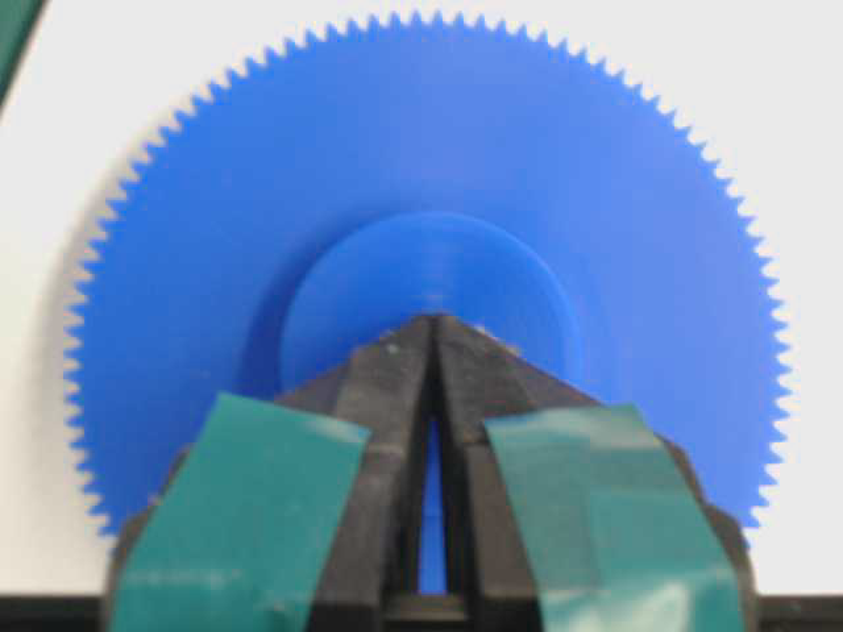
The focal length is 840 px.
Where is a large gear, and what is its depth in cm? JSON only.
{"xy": [461, 119], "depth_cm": 16.2}
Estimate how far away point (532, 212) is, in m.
0.162
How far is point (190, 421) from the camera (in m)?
0.162
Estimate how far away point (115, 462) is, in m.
0.161
